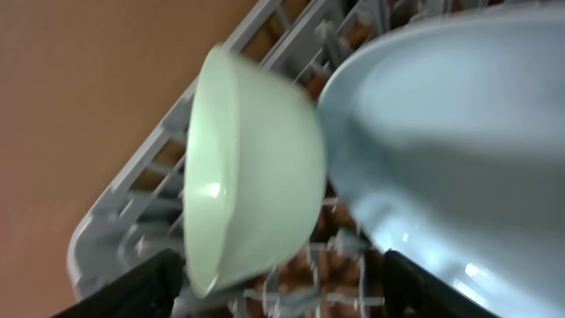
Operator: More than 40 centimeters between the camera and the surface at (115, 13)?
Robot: no
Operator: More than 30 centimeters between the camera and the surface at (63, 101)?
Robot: no
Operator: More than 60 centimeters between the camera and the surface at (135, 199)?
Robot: no
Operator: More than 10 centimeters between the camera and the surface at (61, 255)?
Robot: yes
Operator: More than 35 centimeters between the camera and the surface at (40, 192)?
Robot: no
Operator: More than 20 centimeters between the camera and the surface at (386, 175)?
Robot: no
